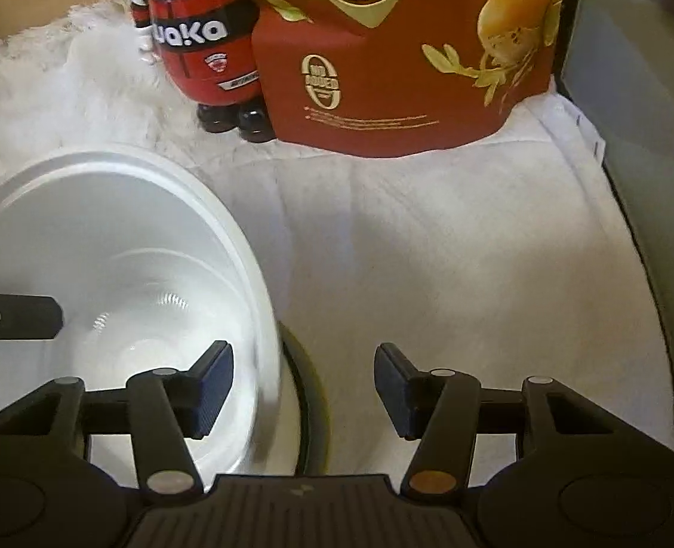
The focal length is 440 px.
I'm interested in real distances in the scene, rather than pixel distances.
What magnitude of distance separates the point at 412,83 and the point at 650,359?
8.93 inches

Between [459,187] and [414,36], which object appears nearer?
[414,36]

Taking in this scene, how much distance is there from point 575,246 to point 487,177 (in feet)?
0.28

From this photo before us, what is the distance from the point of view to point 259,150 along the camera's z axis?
0.35 metres

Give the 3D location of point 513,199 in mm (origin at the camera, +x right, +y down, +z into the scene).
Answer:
(131, -53, 309)

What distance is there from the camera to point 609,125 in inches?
10.32

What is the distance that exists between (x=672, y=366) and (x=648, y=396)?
22 millimetres

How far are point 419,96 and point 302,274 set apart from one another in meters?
0.14

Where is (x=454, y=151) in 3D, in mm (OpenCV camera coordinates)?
(94, -96, 336)

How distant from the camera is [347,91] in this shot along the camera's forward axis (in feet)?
0.92

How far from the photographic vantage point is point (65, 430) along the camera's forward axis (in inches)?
2.49

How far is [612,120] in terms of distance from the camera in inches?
10.22

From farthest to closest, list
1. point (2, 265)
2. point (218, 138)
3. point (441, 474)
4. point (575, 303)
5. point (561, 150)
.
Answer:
point (218, 138)
point (561, 150)
point (575, 303)
point (2, 265)
point (441, 474)

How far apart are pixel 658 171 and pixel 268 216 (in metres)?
0.27

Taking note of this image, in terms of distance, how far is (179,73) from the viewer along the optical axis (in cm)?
29.0

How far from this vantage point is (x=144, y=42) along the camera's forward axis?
0.30 metres

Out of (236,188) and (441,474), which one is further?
(236,188)

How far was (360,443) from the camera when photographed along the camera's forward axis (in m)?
0.24

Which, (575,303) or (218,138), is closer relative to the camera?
(575,303)

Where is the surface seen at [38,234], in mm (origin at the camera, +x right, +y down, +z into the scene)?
(-99, -12, 124)

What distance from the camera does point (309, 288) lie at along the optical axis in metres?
0.29

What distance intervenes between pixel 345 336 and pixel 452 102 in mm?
178

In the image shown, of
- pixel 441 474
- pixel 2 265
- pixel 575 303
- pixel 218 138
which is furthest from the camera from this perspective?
pixel 218 138
